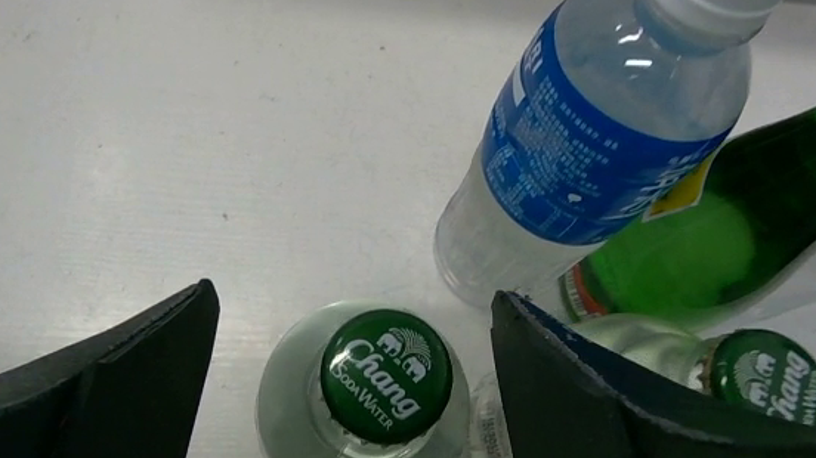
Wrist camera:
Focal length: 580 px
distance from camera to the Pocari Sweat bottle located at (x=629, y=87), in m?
Maybe 0.150 meters.
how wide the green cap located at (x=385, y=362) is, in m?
Probably around 0.027 meters.
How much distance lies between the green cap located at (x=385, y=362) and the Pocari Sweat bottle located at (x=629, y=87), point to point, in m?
Straight line: 0.097 meters.
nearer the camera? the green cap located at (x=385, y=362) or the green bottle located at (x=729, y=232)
The green cap, by the look of it.
